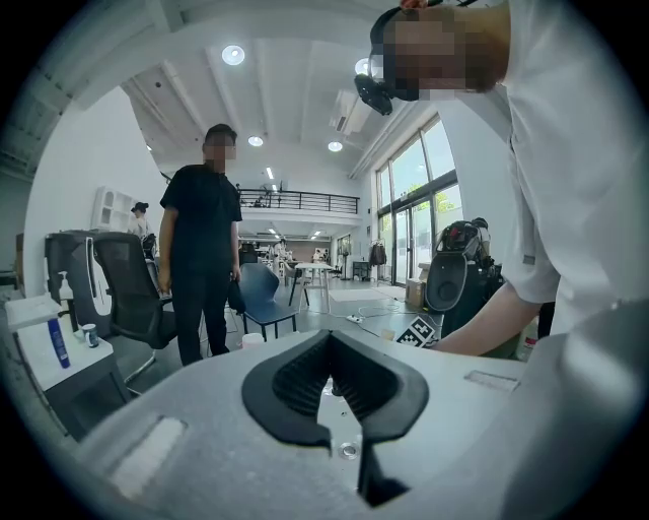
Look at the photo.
[request] Quick one: the spot at <429, 165> nearer the lens than the spot at <350, 179>?
[reply] Yes
[request] Need depth of the spot at <196, 336> from the camera.
[reply] 0.68 meters
[request] Depth difference? the spot at <298, 195> vs. the spot at <202, 263>.
[reply] 5.51 meters
[request] Tell me the distance from the camera to the spot at <276, 174>.
[reply] 6.34 meters
[request] Camera-to-spot at <406, 209> range?
[reply] 4.14 meters
[request] What's the length of the vector from the spot at <429, 165> to the spot at <406, 209>?
[reply] 1.42 meters
